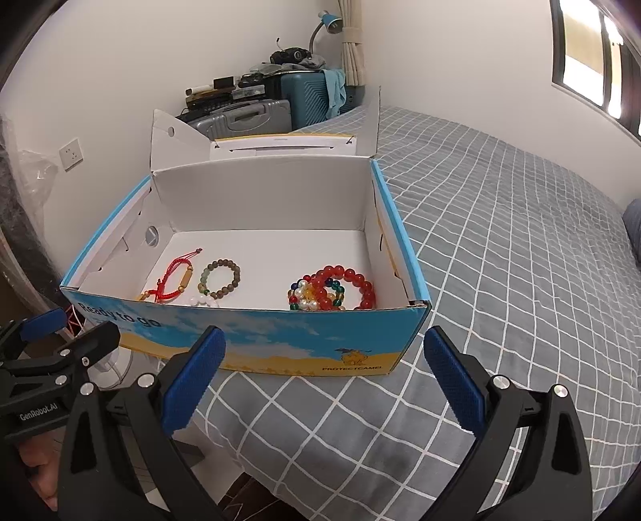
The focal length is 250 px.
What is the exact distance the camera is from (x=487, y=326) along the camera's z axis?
0.244 metres

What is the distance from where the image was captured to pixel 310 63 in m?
0.866

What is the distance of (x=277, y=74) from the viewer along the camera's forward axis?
0.821 meters

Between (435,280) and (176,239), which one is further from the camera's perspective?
(176,239)

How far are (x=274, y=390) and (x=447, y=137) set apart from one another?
1037 mm

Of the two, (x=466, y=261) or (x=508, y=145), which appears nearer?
(x=466, y=261)

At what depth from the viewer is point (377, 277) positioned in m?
0.270

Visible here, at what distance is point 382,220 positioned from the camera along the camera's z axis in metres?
0.232

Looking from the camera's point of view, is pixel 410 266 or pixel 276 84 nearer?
pixel 410 266

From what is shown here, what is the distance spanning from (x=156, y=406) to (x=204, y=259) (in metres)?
0.303

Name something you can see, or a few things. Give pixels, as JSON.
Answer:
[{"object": "blue desk lamp", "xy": [330, 22]}, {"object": "red glass bead bracelet", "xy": [355, 287]}]

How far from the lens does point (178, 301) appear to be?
0.270m

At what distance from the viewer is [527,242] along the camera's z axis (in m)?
0.379

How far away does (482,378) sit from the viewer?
6.6 cm

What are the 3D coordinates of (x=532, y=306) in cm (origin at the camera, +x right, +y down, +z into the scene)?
(29.1, 6.4, 25.7)

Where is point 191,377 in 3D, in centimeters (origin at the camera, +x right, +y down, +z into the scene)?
(-4.9, 4.2, 7.2)

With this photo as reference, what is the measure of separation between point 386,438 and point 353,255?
0.756 ft
